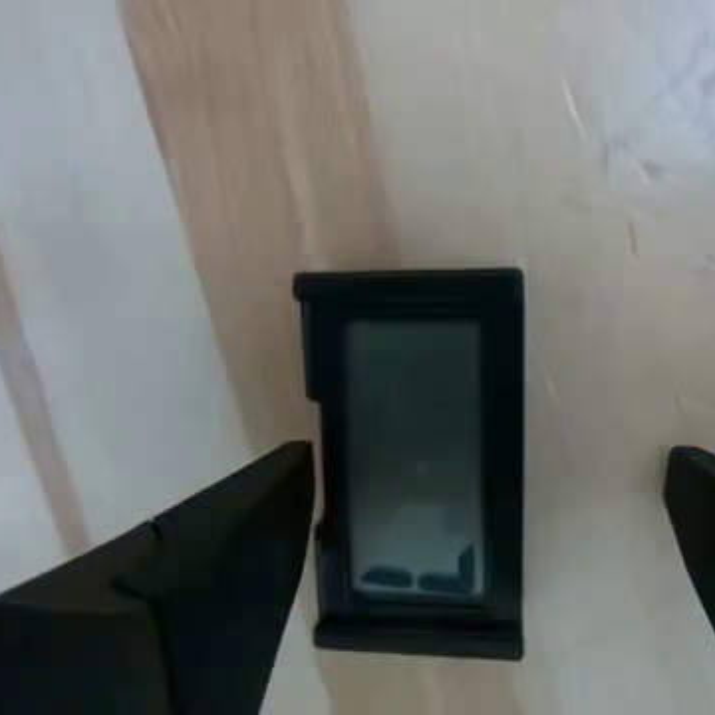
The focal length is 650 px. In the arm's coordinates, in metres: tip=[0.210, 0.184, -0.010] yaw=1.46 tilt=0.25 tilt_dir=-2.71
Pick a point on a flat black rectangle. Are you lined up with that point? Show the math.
Flat black rectangle: pixel (408, 461)
Going straight down, the gripper lands at: (495, 471)
Error right in the image: about -0.014 m
Error up in the image: about 0.001 m
Image right, in the arm's axes = (cos(yaw), sin(yaw)) = (cos(1.46), sin(1.46)) = (0.111, 0.994)
Image up, in the arm's axes = (-sin(yaw), cos(yaw)) = (-0.994, 0.111)
Move = error right * image right + error up * image up = -0.014 * (0.111, 0.994) + 0.001 * (-0.994, 0.111) = (-0.003, -0.014) m
Goal = tip + move = (0.210, 0.184) + (-0.003, -0.014) = (0.207, 0.170) m
Length of the move = sqrt((-0.003)^2 + (-0.014)^2) = 0.014 m
Lined up (within 0.02 m)? 0.014 < 0.02, so yes
